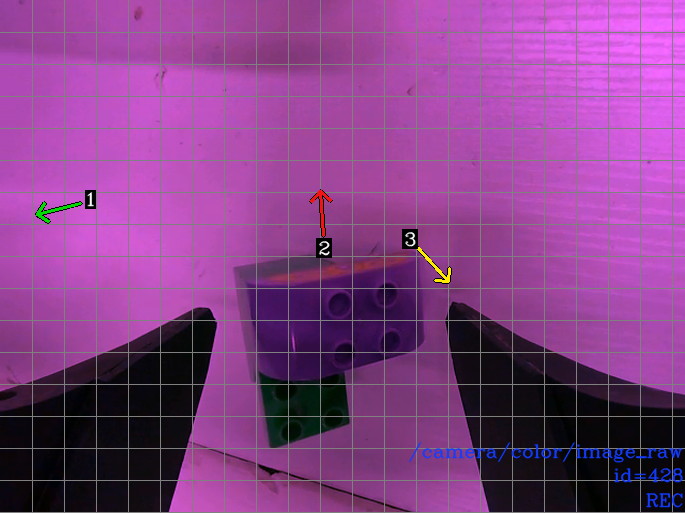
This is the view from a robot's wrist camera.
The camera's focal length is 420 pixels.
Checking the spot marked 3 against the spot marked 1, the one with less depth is the spot marked 3.
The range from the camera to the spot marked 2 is 167 millimetres.
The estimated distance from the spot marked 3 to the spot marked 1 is 215 millimetres.
